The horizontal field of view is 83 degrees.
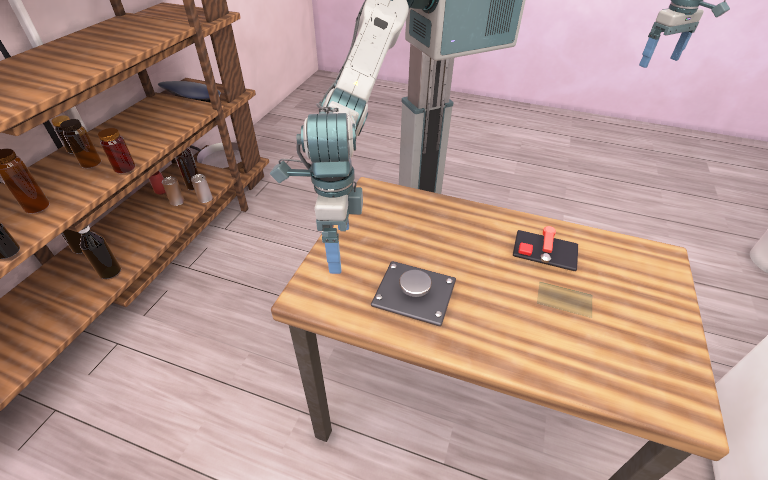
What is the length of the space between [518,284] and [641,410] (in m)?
0.378

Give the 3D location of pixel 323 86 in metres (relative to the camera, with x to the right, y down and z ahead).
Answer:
(-0.530, -1.345, 3.818)

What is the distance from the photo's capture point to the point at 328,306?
106.9 cm

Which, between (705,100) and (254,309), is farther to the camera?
(705,100)

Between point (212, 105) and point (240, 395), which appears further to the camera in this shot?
point (212, 105)

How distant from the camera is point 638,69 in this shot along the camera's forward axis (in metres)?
3.195

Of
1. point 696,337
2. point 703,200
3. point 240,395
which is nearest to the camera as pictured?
point 696,337

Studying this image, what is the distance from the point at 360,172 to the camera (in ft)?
9.429

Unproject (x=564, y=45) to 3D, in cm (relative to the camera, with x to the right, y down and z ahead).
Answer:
(134.9, -145.4, 325.7)

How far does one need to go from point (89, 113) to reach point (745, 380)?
2880 mm

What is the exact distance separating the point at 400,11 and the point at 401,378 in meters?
1.351

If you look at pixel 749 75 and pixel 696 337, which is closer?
pixel 696 337

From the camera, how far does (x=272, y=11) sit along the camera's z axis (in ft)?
10.485

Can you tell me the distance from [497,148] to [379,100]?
3.675ft

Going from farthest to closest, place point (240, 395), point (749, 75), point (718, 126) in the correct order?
point (718, 126) > point (749, 75) > point (240, 395)

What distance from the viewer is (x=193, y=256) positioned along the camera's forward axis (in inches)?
90.53

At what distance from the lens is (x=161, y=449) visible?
1.588m

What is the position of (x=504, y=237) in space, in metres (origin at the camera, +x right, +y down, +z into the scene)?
(0.347, -0.007, 1.256)

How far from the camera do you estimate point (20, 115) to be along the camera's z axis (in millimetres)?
1299

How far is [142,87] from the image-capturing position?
7.505ft

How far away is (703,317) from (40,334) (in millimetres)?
2827

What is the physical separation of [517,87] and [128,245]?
304.0 cm

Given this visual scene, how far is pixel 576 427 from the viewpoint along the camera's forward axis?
1.663m
